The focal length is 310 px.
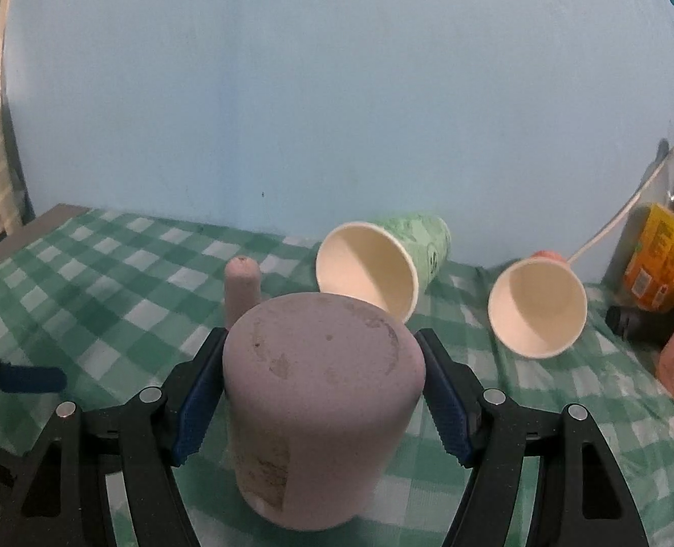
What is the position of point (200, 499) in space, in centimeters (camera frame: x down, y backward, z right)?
(11.9, -11.9, -6.8)

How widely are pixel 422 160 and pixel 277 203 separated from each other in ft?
0.533

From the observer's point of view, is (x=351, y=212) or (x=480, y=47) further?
(x=351, y=212)

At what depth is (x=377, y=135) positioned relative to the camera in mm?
282

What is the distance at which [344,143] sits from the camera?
29.1 cm

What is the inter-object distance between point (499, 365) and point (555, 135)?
9.43 inches

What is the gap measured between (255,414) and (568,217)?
37.8 cm

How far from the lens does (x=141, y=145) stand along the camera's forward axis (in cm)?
31.2

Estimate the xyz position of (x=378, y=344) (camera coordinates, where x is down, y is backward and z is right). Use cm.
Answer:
(2.3, -10.0, 1.3)

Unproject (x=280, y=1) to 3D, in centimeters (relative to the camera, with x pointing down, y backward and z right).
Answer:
(-26.1, -21.3, -5.1)

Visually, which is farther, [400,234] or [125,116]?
[125,116]

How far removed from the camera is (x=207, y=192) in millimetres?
338

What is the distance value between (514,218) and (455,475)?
270mm

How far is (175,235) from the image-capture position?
32.9cm

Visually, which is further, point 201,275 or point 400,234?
point 201,275

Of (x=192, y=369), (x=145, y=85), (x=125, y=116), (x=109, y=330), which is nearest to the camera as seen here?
(x=192, y=369)

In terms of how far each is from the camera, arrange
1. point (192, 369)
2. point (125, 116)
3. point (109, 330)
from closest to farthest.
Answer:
point (192, 369) < point (109, 330) < point (125, 116)

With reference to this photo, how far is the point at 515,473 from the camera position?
0.162 feet

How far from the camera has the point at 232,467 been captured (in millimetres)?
139

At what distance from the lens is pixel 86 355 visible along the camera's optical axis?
0.568ft

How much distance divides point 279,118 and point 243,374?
273 mm

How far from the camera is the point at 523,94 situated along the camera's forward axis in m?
0.231

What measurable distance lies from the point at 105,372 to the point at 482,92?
1.298 ft
